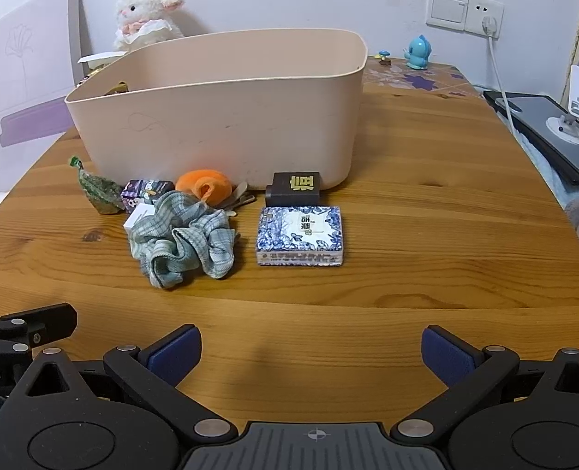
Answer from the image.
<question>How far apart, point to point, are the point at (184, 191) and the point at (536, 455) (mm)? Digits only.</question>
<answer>288</answer>
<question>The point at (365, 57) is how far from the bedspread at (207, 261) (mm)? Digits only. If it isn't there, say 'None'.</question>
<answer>None</answer>
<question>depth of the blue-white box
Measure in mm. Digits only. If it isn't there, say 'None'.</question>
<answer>249</answer>
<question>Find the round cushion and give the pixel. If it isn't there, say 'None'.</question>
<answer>None</answer>
